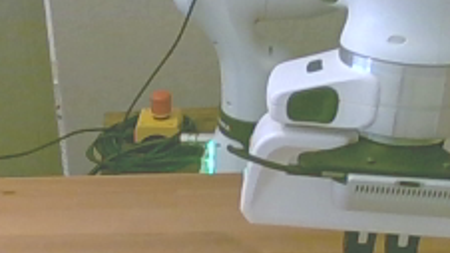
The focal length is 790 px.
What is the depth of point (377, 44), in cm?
46.0
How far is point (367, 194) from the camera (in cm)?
52.1
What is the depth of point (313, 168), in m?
0.521
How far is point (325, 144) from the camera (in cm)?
50.0
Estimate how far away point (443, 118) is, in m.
0.468
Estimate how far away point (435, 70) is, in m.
0.452
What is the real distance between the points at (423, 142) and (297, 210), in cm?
9.2
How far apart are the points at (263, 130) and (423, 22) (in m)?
0.115
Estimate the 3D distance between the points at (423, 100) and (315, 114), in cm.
6.3
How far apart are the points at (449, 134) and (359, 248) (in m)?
0.106
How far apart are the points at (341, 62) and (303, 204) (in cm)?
9.7
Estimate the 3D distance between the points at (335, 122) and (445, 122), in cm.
6.3
